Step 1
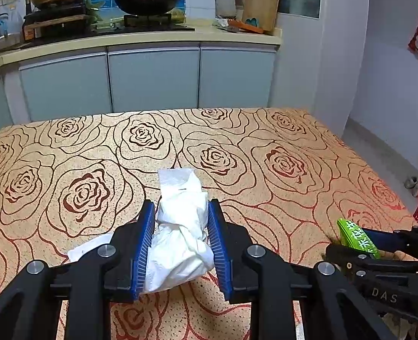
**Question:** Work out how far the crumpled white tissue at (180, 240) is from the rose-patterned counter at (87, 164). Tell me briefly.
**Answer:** About 22.8cm.

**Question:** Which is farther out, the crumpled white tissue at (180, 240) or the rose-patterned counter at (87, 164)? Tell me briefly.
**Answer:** Farther: the rose-patterned counter

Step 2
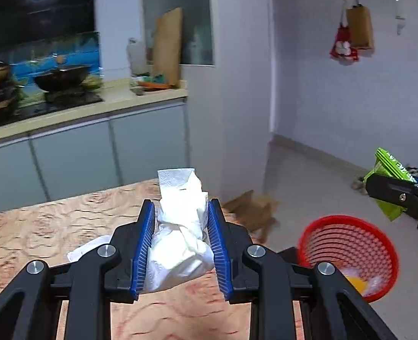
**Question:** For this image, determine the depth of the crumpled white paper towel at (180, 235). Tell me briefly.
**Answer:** Looks like 10.5cm.

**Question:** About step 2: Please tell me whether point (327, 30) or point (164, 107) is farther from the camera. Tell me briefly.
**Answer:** Point (327, 30) is further away.

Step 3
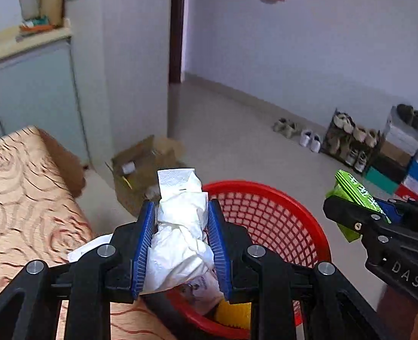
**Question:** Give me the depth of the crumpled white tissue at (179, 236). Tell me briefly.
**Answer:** It's 10.4cm away.

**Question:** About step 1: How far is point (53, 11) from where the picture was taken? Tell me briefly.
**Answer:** Point (53, 11) sits about 62.2cm away.

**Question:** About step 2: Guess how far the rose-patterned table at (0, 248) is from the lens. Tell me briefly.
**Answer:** I'd estimate 29.3cm.

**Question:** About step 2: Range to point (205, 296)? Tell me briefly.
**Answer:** The camera is 28.1cm from point (205, 296).

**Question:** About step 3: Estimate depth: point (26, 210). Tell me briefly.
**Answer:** I'd estimate 21.8cm.

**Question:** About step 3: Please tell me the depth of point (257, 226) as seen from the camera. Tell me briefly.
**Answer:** The depth is 34.9cm.

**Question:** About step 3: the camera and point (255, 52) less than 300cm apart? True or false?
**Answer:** True

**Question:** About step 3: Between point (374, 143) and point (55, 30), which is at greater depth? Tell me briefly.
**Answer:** Point (374, 143) is the farther one.

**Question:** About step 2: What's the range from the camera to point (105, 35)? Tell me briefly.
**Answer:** 118.5cm.

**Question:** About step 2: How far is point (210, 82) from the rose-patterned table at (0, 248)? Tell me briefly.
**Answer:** The distance is about 90.1cm.

